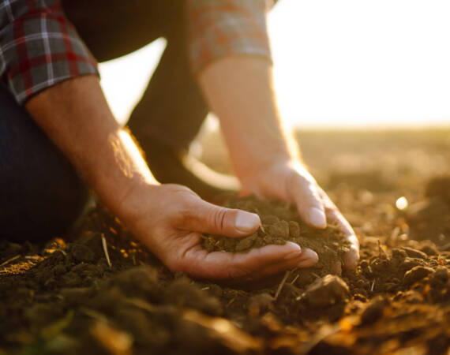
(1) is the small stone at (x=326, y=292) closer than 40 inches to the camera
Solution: Yes.
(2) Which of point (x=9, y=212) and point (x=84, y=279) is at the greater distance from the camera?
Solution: Point (x=9, y=212).
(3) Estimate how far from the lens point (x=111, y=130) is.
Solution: About 20.9 inches.
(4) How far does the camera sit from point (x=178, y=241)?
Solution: About 19.6 inches.
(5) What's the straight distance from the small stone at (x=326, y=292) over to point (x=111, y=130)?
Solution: About 11.4 inches.
